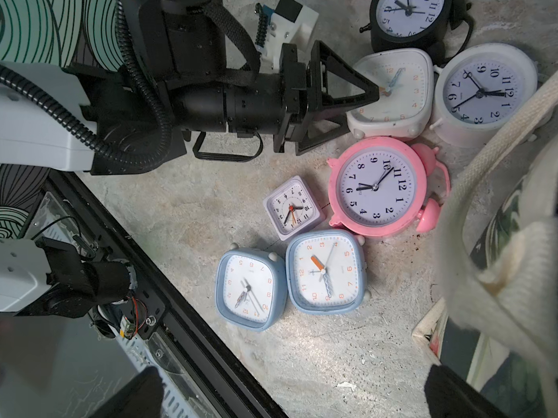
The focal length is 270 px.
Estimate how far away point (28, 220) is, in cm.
60.0
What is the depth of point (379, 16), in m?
0.321
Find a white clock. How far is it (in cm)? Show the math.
Position in the image: (398, 69)
Opposite edges: (390, 50), (390, 136)
Size in pixels = 136 - 50 = 86 px
Actual size: about 9.4 cm
Depth = focal length * actual size / size in pixels = 270 * 9.4 / 86 = 29.5 cm
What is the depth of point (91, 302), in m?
0.381
